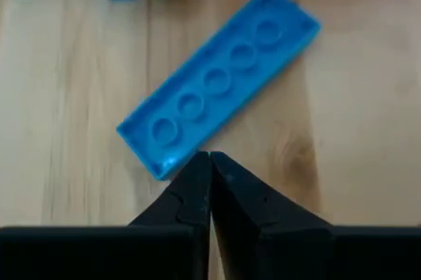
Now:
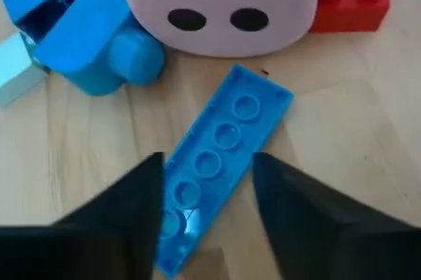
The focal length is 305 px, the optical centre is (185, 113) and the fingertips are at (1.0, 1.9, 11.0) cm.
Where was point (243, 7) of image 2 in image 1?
out of view
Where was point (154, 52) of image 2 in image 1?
out of view
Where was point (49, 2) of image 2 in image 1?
out of view
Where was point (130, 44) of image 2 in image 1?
out of view
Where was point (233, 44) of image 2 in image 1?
out of view
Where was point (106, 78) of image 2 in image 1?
out of view
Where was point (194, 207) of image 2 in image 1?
[194, 119]
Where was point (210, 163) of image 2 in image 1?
[219, 80]
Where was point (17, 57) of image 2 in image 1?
out of view
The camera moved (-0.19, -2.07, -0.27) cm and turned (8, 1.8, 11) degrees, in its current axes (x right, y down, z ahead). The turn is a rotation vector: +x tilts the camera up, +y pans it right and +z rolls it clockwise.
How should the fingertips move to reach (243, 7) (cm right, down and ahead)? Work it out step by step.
Same point in image 1: out of view, so can't triangulate
Depth ~ 12.3 cm
Right of the camera = (x - centre x) * depth / focal length = (243 - 185) * 12.3 / 305 = 2.3 cm
Down from the camera = (y - centre y) * depth / focal length = (7 - 113) * 12.3 / 305 = -4.3 cm
Offset = (right, down, depth) - fingertips = (2.3, -4.3, 12.3) - (1.0, 1.9, 11.0) = (1.3, -6.2, 1.3) cm
Between the fingers? no
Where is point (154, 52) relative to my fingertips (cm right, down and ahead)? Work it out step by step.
Same point in image 1: out of view, so can't triangulate
Depth ~ 15.6 cm
Right of the camera = (x - centre x) * depth / focal length = (154 - 185) * 15.6 / 305 = -1.6 cm
Down from the camera = (y - centre y) * depth / focal length = (52 - 113) * 15.6 / 305 = -3.1 cm
Offset = (right, down, depth) - fingertips = (-1.6, -3.1, 15.6) - (1.0, 1.9, 11.0) = (-2.6, -5.0, 4.6) cm
Between the fingers? no
